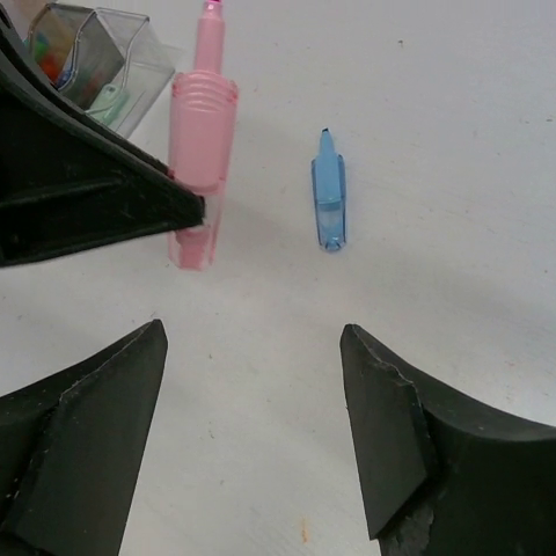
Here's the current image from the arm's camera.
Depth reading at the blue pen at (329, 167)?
Roughly 36.7 cm.
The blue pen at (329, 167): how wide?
Somewhere near 2.6 cm.
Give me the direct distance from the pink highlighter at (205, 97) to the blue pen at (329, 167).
Somewhere around 20.1 cm.
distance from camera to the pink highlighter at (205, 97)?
About 18.1 cm from the camera.
